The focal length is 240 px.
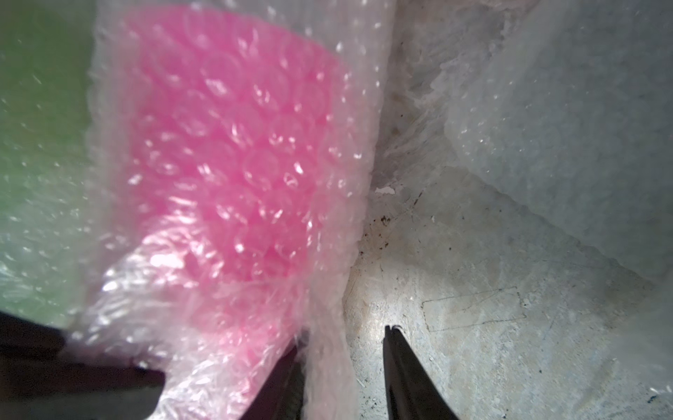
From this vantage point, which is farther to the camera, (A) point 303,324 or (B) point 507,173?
(B) point 507,173

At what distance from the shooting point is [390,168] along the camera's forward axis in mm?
137

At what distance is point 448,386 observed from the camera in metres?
0.143

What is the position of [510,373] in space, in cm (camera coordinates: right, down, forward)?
(9.9, 9.0, 13.7)

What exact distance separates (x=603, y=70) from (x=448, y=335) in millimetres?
154

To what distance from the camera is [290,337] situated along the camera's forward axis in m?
0.093

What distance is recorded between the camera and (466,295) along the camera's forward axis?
137 mm

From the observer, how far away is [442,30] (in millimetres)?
128

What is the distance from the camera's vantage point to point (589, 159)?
12.3cm

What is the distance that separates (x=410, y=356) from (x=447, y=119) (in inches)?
4.42

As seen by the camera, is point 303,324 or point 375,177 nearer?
point 303,324

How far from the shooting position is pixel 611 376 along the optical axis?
0.130 metres

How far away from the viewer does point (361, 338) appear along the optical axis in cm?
14.8

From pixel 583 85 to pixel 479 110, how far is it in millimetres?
50

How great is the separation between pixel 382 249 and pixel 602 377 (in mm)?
137

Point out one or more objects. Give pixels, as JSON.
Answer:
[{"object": "pink glass", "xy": [225, 163]}]

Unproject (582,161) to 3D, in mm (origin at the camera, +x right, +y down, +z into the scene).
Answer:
(127, -23, 123)
